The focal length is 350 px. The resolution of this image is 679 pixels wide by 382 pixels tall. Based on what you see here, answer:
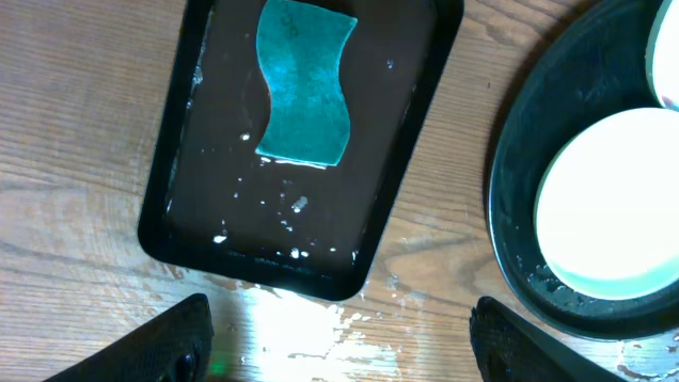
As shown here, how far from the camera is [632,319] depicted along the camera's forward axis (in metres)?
0.380

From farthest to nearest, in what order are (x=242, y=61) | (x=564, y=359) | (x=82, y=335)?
(x=82, y=335) → (x=242, y=61) → (x=564, y=359)

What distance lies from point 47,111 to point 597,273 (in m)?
0.533

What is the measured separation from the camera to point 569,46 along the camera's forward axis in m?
0.298

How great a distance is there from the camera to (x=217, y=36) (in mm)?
268

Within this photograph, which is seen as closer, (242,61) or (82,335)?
(242,61)

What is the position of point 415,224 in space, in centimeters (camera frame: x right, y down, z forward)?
(7.3, 3.2, 33.2)

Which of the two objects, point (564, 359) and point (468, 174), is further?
point (468, 174)

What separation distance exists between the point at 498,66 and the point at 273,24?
196 millimetres

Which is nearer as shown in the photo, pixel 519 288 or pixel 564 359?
pixel 564 359

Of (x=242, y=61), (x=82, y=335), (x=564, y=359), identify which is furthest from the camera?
(x=82, y=335)

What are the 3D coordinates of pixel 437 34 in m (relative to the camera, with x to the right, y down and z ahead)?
(0.080, -0.129, 0.284)

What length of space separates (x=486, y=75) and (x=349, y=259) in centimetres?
20.8

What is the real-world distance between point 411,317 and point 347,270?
0.092 m

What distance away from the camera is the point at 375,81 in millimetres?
291

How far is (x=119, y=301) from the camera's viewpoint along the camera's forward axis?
314mm

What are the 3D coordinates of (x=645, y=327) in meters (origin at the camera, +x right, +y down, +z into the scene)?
(0.338, 0.151, 0.377)

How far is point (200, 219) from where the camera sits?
0.301 meters

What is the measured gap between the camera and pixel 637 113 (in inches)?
12.62

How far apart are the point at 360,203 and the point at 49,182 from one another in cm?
25.9

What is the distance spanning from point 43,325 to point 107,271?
0.078 metres

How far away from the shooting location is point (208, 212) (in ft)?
0.986

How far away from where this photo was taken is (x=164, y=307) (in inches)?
12.64
